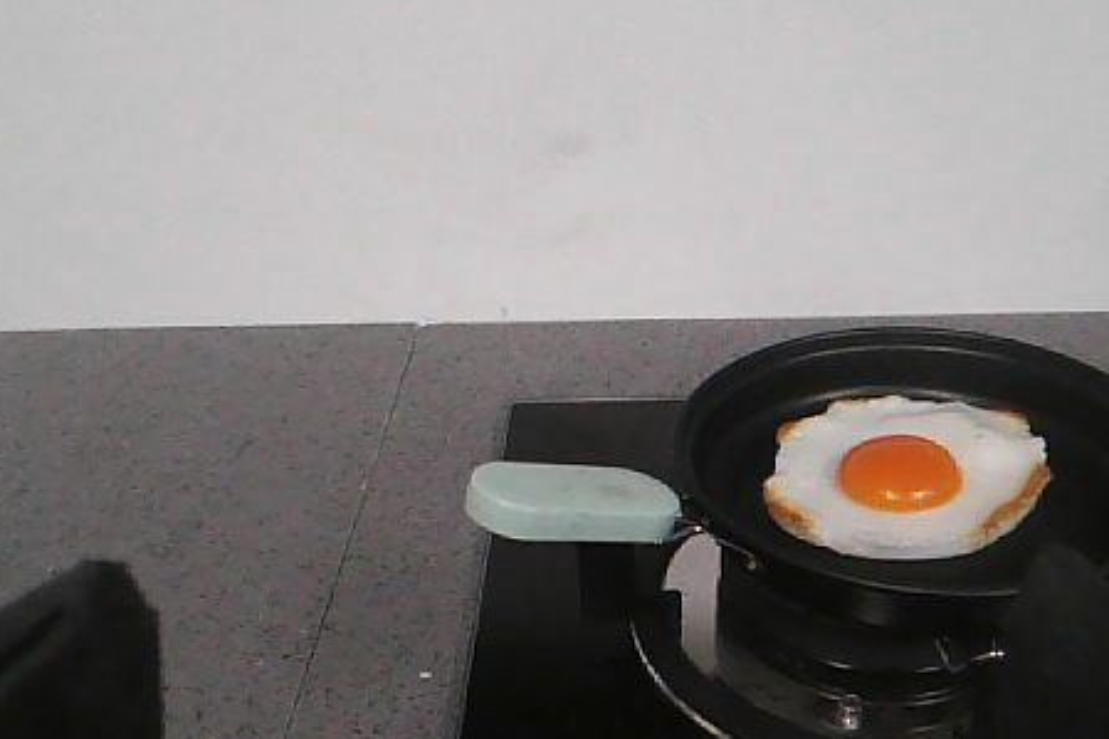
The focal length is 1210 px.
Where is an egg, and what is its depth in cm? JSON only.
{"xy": [880, 475], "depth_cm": 40.8}
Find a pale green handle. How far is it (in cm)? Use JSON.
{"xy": [524, 500], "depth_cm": 27.2}
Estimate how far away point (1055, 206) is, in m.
0.666
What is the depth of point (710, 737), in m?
0.403
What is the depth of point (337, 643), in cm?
45.9
